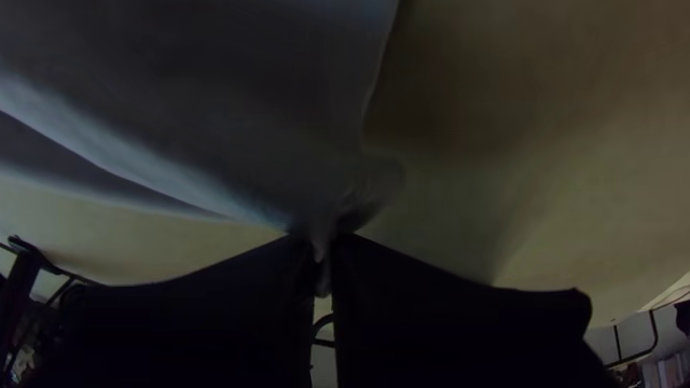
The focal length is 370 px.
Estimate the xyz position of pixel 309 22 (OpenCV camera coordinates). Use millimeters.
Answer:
(-8, -40, 79)

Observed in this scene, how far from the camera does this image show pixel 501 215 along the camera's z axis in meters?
0.15

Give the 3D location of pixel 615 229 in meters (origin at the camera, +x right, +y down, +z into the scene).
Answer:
(0.144, 0.025, 0.160)

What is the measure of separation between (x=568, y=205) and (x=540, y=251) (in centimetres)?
4.0

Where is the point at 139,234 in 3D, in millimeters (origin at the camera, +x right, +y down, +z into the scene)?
(-115, 26, 187)

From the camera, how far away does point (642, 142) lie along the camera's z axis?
0.11 m

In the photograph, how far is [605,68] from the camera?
0.09 metres

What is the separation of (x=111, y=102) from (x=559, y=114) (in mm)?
143

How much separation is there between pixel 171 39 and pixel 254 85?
0.086ft

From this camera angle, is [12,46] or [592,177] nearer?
[12,46]

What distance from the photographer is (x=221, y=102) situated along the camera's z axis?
0.10 meters

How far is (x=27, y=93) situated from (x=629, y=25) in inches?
7.60

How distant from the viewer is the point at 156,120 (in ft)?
0.32

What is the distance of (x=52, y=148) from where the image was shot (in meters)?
0.12

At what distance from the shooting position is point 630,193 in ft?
0.45

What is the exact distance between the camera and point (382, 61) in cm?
9.2

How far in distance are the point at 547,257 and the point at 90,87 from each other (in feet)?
0.72

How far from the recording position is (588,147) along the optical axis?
0.382 feet

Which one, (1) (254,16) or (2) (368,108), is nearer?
(1) (254,16)

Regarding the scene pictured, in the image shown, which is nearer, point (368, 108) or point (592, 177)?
point (368, 108)

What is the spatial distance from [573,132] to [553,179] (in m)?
0.03
